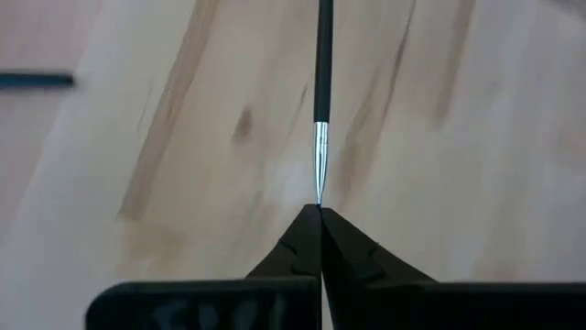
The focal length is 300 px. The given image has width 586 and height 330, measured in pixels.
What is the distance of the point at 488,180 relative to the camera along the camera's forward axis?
0.196 meters

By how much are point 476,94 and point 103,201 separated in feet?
0.765

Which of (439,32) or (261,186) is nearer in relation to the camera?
(261,186)

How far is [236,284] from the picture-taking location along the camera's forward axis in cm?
3.6

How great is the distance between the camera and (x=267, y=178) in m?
0.164

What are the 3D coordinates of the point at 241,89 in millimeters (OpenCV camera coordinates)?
(-30, -43, 164)

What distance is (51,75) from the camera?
14.4 centimetres

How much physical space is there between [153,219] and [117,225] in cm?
1.7

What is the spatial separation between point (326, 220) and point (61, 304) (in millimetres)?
139

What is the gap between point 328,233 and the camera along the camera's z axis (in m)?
0.083

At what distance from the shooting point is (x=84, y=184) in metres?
0.145

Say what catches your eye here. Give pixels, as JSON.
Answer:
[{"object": "thin dark-handled brush", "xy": [322, 55]}]

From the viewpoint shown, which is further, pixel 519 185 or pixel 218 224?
pixel 519 185

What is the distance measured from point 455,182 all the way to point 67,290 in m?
0.224

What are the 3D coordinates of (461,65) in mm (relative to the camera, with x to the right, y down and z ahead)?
(111, -68, 197)

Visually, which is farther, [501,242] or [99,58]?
[501,242]

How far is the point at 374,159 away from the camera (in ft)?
0.588

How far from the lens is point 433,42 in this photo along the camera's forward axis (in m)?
0.193
